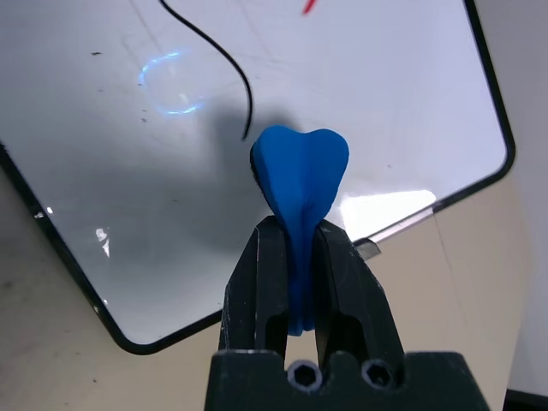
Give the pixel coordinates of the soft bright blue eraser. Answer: (300, 175)
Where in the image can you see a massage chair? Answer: This image doesn't seem to have a massage chair in it.
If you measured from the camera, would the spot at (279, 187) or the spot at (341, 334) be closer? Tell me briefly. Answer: That would be the spot at (341, 334).
